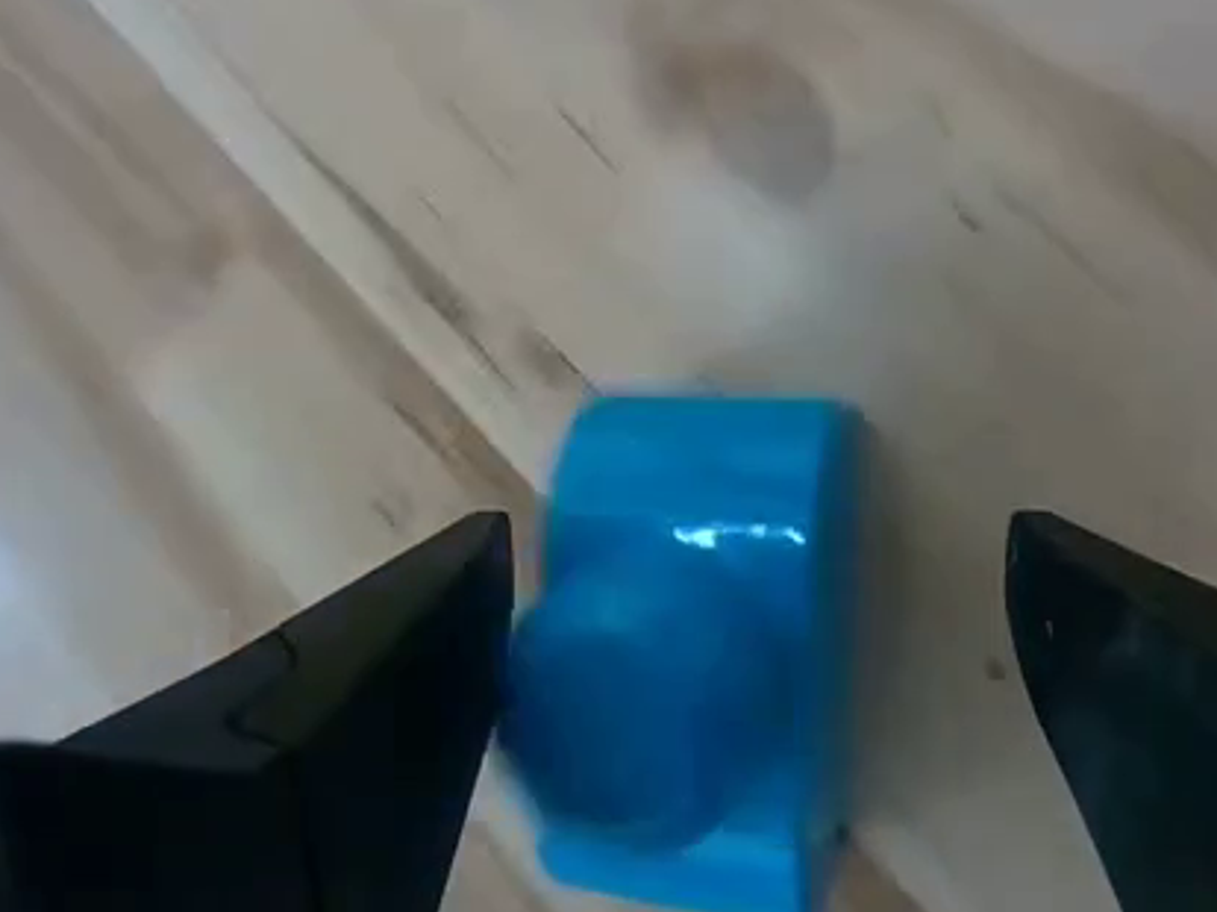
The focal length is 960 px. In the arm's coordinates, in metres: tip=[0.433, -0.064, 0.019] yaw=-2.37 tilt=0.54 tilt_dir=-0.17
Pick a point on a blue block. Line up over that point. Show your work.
Blue block: at (671, 728)
Going straight down, the gripper lands at: (770, 559)
Gap right in the picture ~ -0.006 m
Gap up in the picture ~ -0.015 m
Picture right, in the arm's axes = (cos(yaw), sin(yaw)) = (cos(-2.37), sin(-2.37)) = (-0.717, -0.697)
Picture up, in the arm's axes = (-sin(yaw), cos(yaw)) = (0.697, -0.717)
Move = gap right * picture right + gap up * picture up = -0.006 * (-0.717, -0.697) + (-0.015) * (0.697, -0.717) = (-0.006, 0.015) m
New position = tip + move = (0.433, -0.064) + (-0.006, 0.015) = (0.427, -0.049) m
Length of the move = sqrt((-0.006)**2 + 0.015**2) = 0.016 m
Lined up before the move (within 0.02 m)? 0.016 < 0.02, so yes
